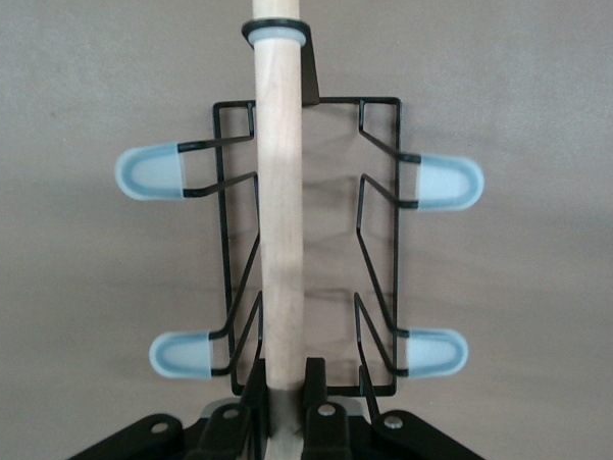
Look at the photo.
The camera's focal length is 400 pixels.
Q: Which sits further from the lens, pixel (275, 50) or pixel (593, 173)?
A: Pixel (593, 173), by depth.
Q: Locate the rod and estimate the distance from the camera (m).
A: (279, 188), 0.123 m
